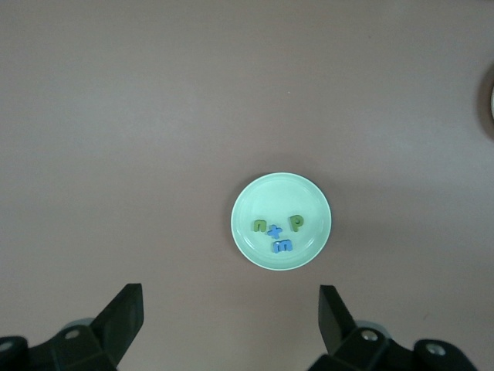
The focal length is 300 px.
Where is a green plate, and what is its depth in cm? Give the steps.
Position in the image: (262, 197)
Endpoints: (231, 221), (331, 221)
Span in the image = 331 - 231 = 100 px
Physical span ≈ 20.1 cm
Depth = focal length × physical span / span in the image = 300 × 20.1 / 100 = 60.3 cm
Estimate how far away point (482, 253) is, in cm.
64.2
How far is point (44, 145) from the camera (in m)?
0.592
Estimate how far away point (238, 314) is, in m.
0.648
